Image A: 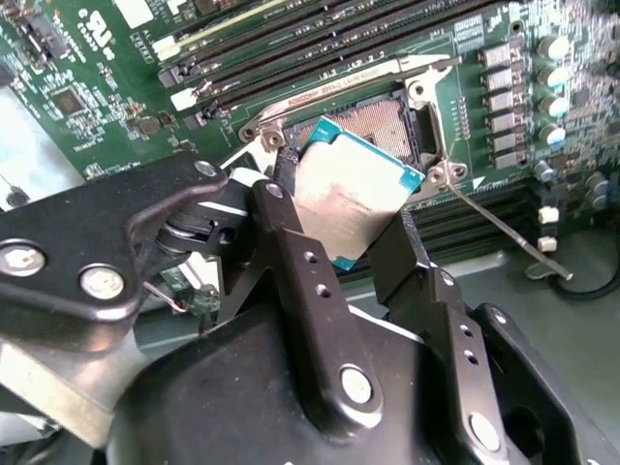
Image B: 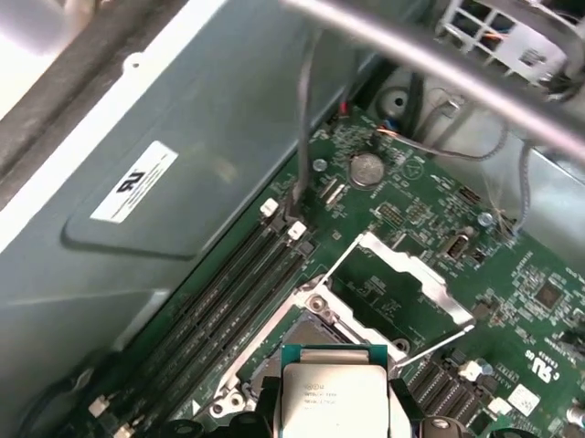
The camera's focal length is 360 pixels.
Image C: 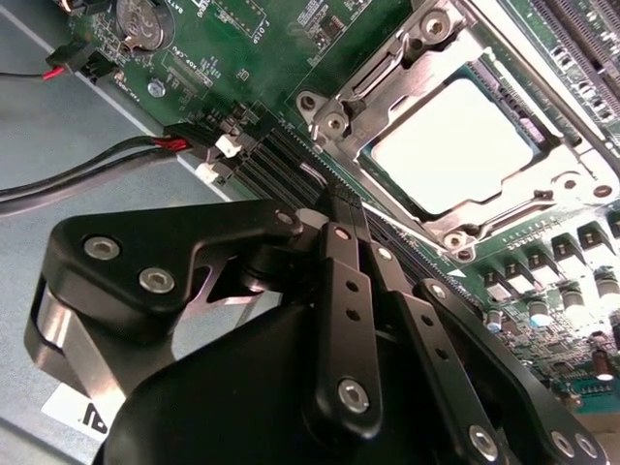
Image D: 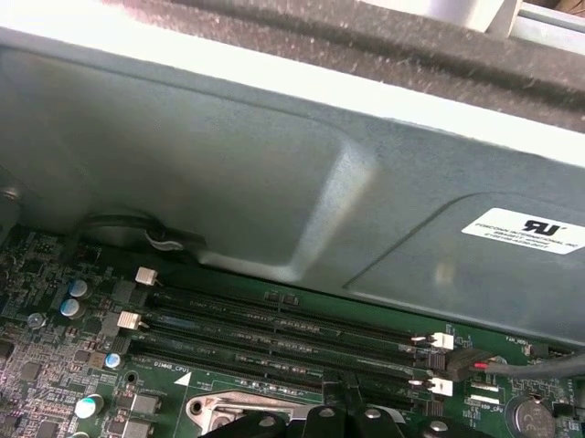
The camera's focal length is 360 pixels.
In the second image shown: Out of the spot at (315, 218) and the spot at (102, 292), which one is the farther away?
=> spot at (315, 218)
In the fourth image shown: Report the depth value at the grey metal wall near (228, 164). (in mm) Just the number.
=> 98
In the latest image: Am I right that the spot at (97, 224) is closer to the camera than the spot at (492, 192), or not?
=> No.
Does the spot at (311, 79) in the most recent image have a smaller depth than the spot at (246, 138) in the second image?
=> Yes.
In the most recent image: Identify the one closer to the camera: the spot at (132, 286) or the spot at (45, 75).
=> spot at (45, 75)
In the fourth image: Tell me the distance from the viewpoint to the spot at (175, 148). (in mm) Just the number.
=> 94
